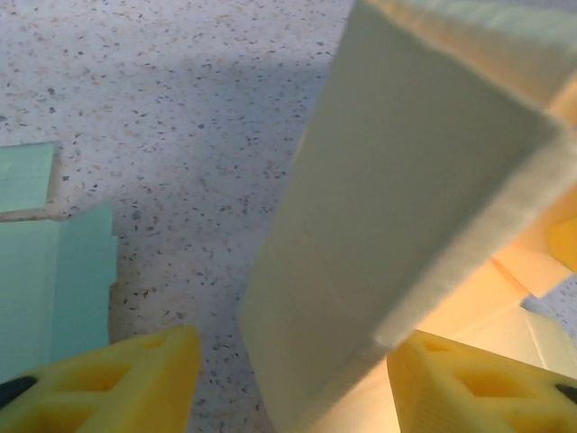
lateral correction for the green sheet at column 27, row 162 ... Left
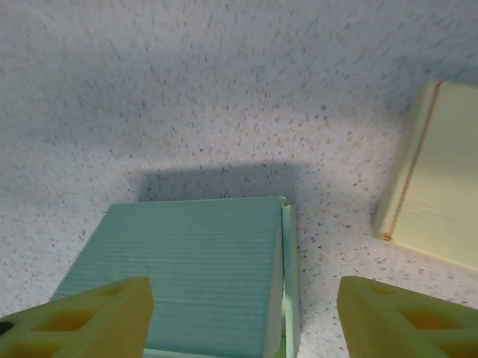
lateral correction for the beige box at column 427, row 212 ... Right
